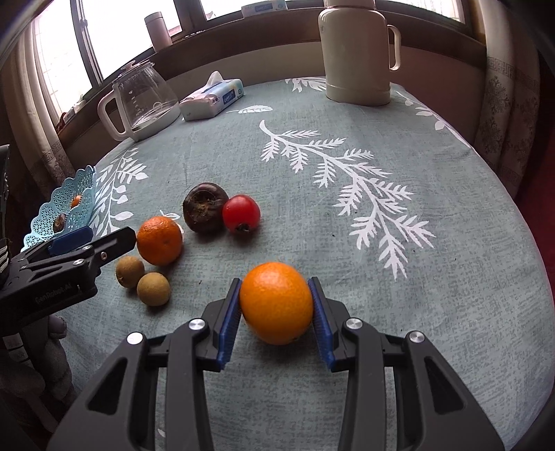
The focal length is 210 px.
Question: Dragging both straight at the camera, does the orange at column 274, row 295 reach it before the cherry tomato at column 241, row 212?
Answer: yes

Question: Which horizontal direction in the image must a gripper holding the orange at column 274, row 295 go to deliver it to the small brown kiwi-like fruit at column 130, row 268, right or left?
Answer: left

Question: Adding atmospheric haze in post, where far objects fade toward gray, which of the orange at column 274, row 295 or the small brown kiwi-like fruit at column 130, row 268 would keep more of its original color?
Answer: the orange

